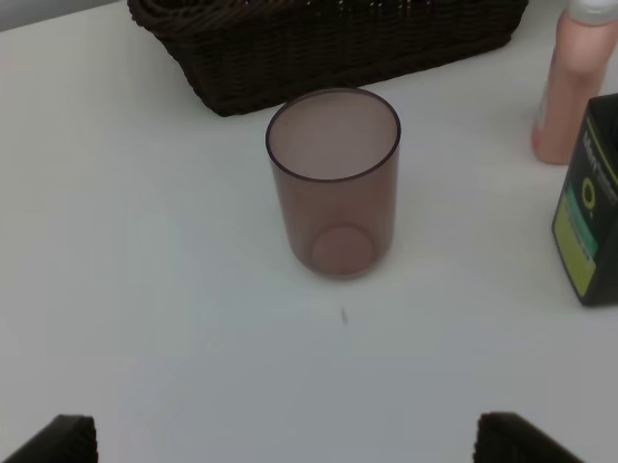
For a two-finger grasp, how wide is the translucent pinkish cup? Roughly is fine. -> roughly 62 mm
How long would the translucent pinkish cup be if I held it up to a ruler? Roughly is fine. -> roughly 108 mm
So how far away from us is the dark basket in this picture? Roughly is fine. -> roughly 457 mm
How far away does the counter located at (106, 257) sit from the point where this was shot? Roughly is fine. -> roughly 435 mm
